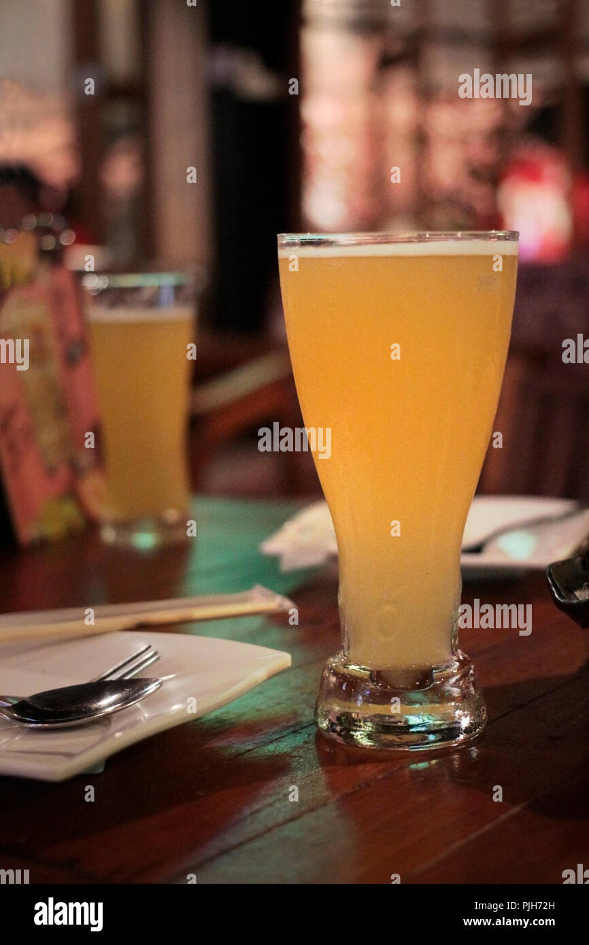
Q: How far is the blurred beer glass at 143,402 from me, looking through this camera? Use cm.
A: 103.5 centimeters
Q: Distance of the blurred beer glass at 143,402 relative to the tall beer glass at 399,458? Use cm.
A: 44.1 centimeters
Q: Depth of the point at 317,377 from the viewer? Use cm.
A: 61.9 centimeters
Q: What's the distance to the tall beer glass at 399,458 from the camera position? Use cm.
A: 61.5 centimeters
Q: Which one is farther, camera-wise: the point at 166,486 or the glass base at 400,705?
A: The point at 166,486
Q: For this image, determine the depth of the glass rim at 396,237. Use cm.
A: 58.9 centimeters
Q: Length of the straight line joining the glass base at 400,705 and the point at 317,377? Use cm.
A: 12.1 centimeters
